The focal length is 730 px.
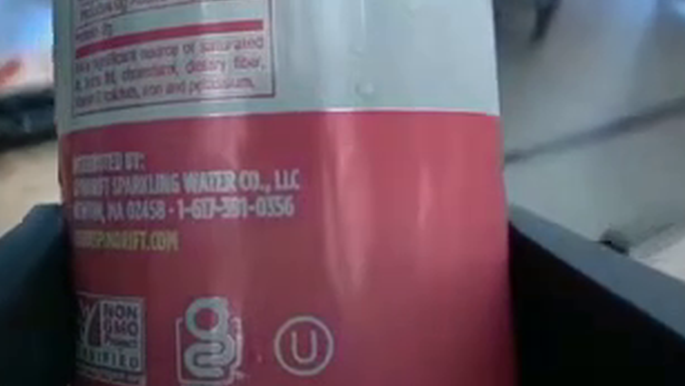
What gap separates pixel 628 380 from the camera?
0.081 m

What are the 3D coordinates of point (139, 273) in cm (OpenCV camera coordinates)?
(-2.3, 0.9, 8.1)

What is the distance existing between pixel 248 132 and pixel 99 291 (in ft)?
0.088

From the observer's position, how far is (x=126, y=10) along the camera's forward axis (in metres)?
0.080

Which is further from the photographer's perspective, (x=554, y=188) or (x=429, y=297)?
(x=554, y=188)

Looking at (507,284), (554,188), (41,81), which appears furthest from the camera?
(554,188)

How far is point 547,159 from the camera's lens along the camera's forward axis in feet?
9.074

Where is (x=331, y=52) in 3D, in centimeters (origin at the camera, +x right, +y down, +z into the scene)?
(-0.1, -1.5, 7.9)

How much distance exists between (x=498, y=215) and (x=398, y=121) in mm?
21

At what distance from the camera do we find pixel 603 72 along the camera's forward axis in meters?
3.643

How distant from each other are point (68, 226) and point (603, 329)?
0.064 meters

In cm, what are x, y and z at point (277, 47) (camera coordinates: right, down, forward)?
(-0.7, -1.6, 7.8)

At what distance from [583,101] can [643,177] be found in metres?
0.618

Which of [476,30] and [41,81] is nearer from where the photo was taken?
[476,30]

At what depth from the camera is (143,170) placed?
0.262ft

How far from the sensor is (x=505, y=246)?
0.097m

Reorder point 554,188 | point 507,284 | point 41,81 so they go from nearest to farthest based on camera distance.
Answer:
1. point 507,284
2. point 41,81
3. point 554,188

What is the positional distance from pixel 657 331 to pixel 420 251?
0.077 ft

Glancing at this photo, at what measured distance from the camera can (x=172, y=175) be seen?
0.079 meters

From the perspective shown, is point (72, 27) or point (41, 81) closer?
point (72, 27)

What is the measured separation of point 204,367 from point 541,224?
5.0 cm

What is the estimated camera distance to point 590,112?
10.490ft

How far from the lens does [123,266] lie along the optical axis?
82 millimetres
